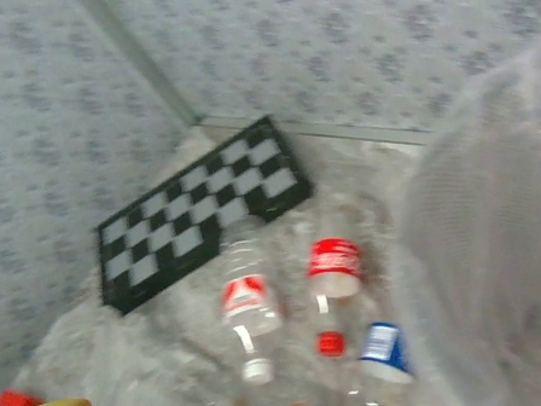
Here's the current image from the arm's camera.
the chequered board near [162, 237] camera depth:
28.2 inches
